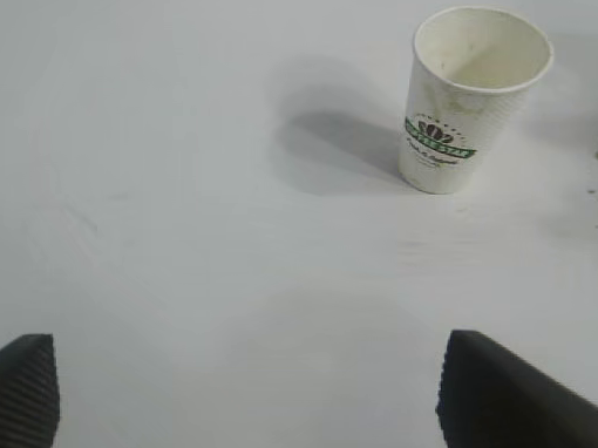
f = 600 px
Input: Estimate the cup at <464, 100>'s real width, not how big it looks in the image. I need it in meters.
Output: 0.07 m
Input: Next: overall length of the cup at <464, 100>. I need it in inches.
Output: 5 in
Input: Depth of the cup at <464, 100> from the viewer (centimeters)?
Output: 37 cm
